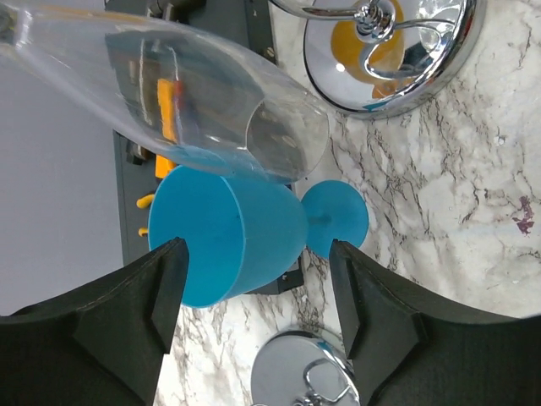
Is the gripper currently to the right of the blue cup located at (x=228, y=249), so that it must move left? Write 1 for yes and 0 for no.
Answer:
1
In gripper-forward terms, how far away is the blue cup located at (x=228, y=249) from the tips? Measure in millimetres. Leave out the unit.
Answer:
50
